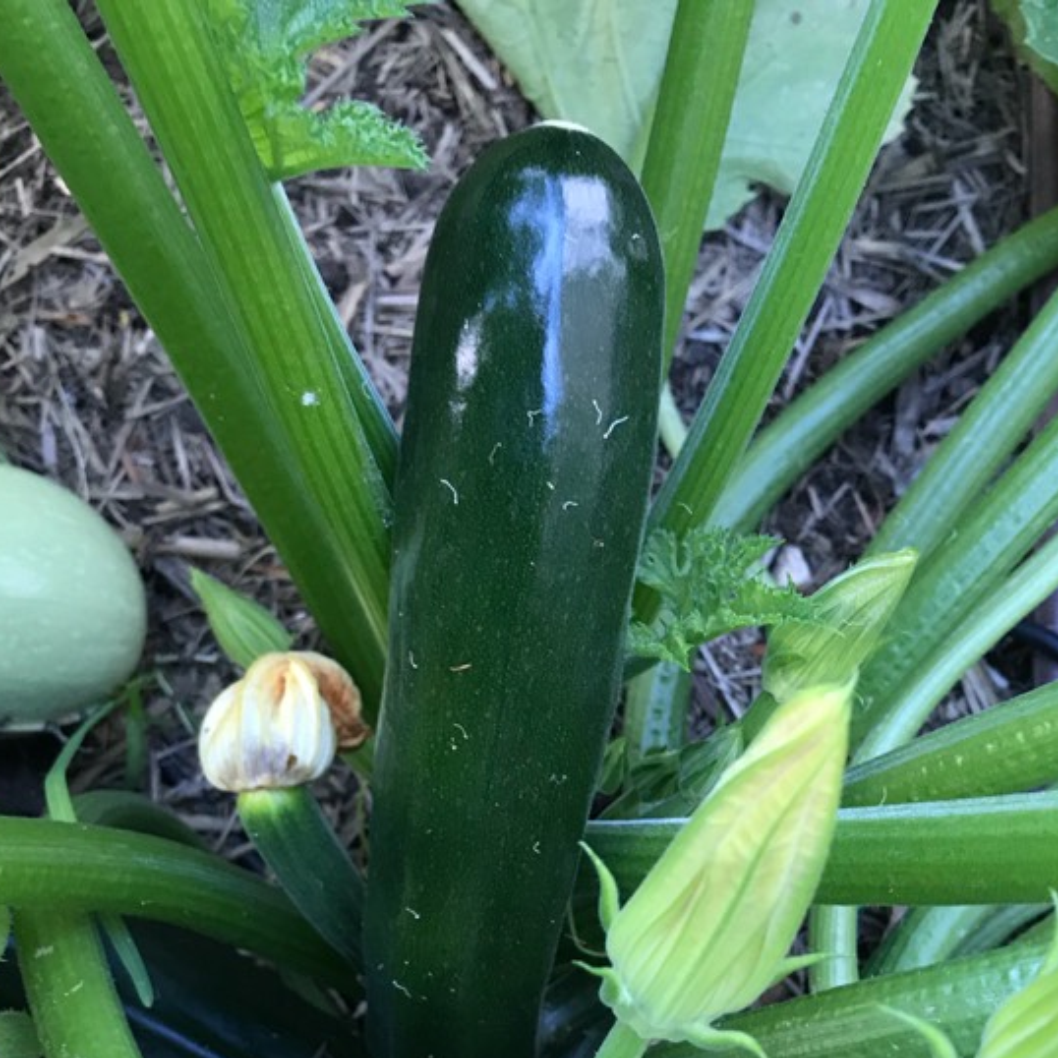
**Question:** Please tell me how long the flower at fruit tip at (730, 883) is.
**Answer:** 8.1 cm.

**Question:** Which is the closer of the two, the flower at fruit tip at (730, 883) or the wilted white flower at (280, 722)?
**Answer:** The flower at fruit tip.

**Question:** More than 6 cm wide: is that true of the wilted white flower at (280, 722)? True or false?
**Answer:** False.

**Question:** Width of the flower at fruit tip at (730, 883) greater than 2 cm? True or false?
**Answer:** True.

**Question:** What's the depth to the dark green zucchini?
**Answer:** 55.9 cm.

